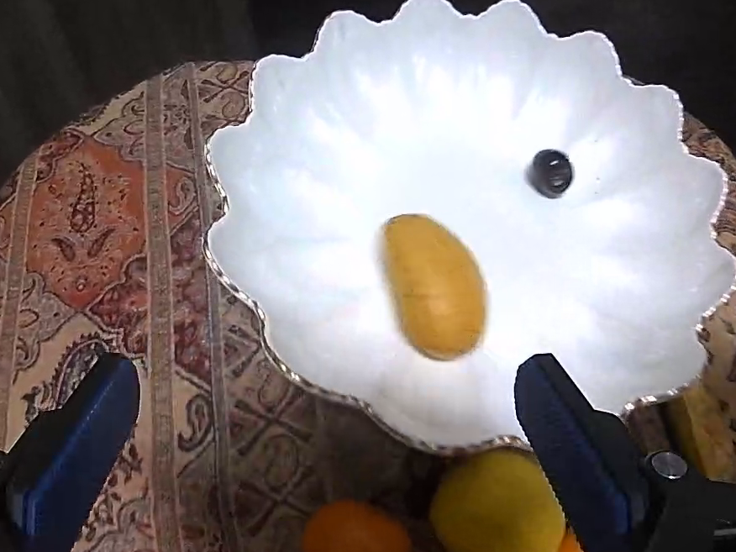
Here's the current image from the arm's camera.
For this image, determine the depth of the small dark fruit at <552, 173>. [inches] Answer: Around 11.4 inches.
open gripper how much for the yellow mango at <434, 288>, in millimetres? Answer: Roughly 47 millimetres.
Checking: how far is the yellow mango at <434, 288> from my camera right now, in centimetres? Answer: 23.9 centimetres or so.
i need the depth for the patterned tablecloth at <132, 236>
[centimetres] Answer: About 31.3 centimetres from the camera.
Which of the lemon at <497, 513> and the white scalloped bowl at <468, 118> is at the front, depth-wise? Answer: It's the lemon.
